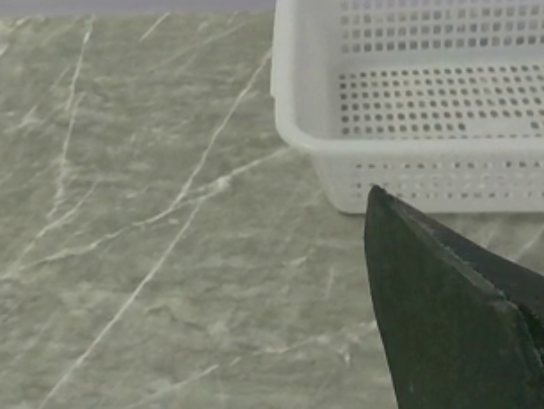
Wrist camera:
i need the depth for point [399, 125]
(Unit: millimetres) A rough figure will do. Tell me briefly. Estimated at 612 millimetres.
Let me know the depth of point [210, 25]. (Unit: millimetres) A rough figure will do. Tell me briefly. It's 752 millimetres away.
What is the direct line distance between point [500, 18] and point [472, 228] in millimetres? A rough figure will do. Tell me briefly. Roughly 223 millimetres in a straight line.
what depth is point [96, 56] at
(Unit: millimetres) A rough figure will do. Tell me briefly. It's about 731 millimetres away.
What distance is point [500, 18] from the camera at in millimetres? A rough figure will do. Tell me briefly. The camera is 646 millimetres from point [500, 18].
